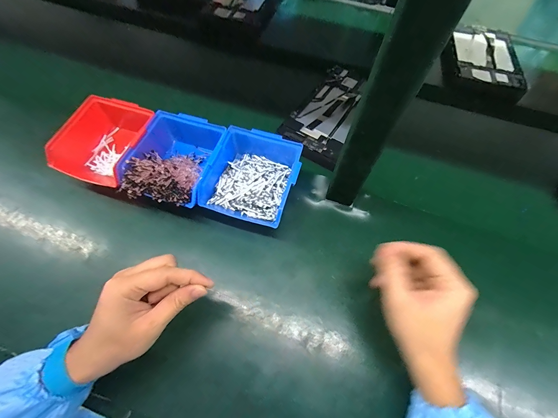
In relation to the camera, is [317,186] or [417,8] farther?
[317,186]

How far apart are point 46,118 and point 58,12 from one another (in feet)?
0.93

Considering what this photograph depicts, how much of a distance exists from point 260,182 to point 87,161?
30.0 centimetres

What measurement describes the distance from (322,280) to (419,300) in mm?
135

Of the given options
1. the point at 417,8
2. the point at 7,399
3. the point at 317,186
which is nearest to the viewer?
the point at 417,8

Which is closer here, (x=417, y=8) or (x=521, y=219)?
(x=417, y=8)

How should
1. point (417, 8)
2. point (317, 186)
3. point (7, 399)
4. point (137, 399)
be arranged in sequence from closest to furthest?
point (417, 8)
point (7, 399)
point (137, 399)
point (317, 186)

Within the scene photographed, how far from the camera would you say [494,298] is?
37.5cm

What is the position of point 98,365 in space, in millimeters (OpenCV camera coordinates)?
(-161, 140, 234)

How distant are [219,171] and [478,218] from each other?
45.3 cm

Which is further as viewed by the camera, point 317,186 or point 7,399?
point 317,186

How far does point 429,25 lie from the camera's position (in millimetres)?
191

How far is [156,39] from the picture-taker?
30.61 inches

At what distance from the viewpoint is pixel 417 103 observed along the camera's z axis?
0.66m

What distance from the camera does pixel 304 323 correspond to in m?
0.34

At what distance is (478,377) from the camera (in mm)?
324

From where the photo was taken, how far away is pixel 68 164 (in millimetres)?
416

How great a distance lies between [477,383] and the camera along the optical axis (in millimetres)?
319

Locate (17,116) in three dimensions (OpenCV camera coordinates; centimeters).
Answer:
(-70.1, -24.8, 70.2)

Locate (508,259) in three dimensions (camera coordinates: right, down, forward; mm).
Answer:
(353, 77, 402)

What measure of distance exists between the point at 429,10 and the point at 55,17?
0.84 meters

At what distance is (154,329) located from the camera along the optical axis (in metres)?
0.25

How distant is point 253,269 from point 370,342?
17.8cm
